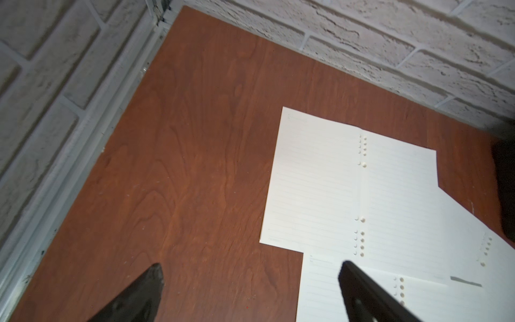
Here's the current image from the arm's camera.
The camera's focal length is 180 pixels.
Sideways move to line up with the page at pixel column 312, row 208, please. 9.0 centimeters right
How far left or right should I steer the arm to line up with the notebook at pixel column 353, row 198? 16.2 centimeters right
Give the depth of the notebook at pixel column 353, row 198 relative to the camera. 29.5 centimeters
